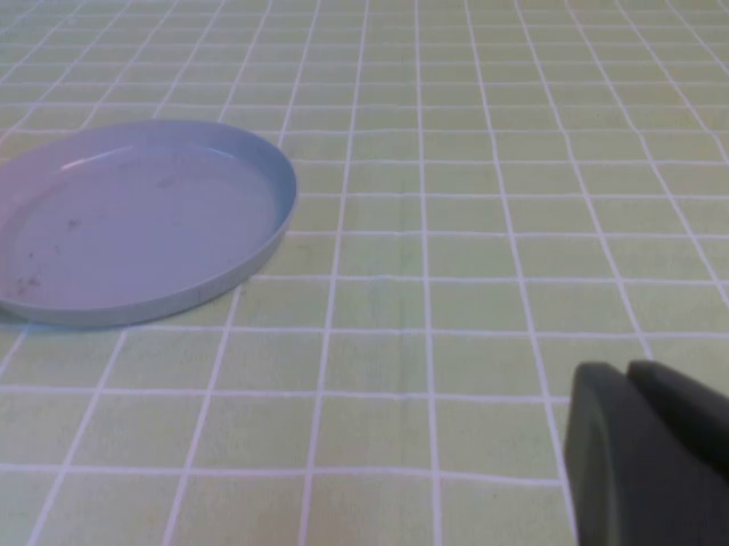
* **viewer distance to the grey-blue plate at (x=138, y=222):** 41 cm.
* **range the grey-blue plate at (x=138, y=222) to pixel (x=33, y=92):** 24 cm.
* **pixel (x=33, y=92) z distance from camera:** 57 cm.
